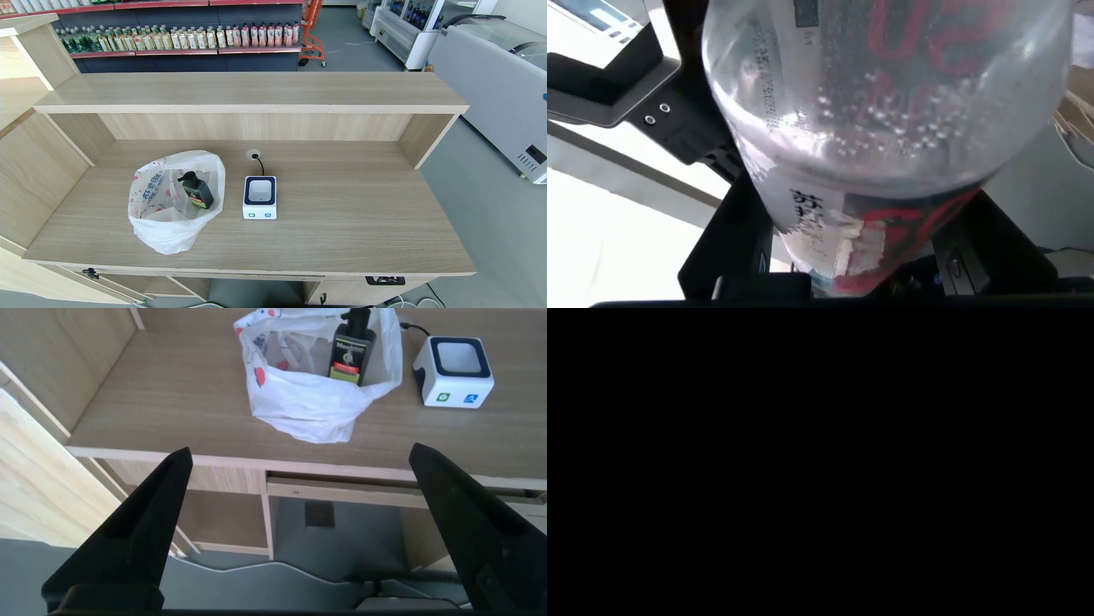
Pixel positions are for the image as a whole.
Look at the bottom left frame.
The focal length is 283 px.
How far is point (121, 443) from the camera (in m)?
0.434
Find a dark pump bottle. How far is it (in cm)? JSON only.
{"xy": [349, 355], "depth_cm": 44.3}
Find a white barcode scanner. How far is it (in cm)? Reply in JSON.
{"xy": [452, 367], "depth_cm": 44.7}
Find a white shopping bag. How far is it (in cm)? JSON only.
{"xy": [298, 405], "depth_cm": 39.3}
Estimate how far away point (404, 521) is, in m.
1.060
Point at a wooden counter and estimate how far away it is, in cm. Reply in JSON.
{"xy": [171, 419], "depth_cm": 46.0}
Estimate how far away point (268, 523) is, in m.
0.712
